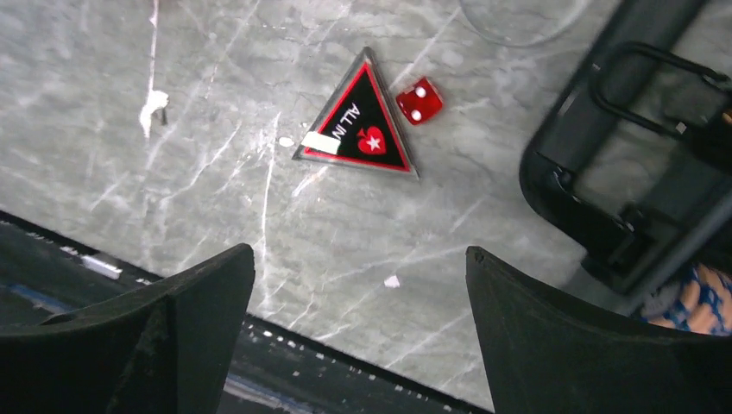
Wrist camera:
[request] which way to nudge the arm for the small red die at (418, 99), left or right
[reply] right
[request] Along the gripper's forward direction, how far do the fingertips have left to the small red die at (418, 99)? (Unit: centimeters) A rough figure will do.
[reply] 7 centimeters
